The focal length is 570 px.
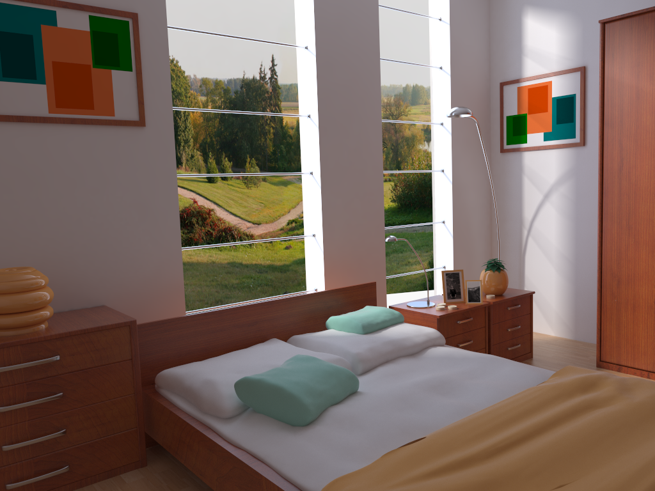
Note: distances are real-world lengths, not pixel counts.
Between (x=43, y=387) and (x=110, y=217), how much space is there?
833mm

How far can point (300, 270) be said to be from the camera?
223 inches

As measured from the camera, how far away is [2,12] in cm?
229

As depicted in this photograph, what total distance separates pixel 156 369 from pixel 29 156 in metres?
1.06

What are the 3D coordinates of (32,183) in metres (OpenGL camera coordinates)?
(-1.25, 0.26, -2.40)

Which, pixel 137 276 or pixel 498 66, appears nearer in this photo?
pixel 137 276

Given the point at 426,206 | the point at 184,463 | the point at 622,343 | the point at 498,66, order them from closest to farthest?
1. the point at 184,463
2. the point at 622,343
3. the point at 498,66
4. the point at 426,206

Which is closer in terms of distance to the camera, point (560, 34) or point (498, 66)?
point (560, 34)

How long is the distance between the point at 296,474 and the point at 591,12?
3.46 meters

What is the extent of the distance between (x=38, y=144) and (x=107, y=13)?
671 millimetres

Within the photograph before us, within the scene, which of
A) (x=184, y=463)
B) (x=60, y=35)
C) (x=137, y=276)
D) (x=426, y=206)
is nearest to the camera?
(x=184, y=463)

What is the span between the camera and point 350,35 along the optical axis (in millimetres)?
3424

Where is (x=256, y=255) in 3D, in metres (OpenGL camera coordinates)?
(-0.68, -0.10, -5.44)

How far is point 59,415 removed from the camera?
7.01 feet

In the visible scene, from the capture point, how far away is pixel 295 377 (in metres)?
2.09

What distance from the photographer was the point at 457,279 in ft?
10.8

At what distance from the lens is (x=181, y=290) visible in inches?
112

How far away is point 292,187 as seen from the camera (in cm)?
556

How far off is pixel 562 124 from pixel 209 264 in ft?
10.4

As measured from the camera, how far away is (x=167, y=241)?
2785 mm

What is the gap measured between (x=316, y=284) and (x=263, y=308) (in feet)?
2.21

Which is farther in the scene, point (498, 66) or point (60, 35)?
point (498, 66)

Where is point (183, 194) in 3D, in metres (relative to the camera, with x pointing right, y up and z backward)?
(-1.27, 0.46, -5.03)
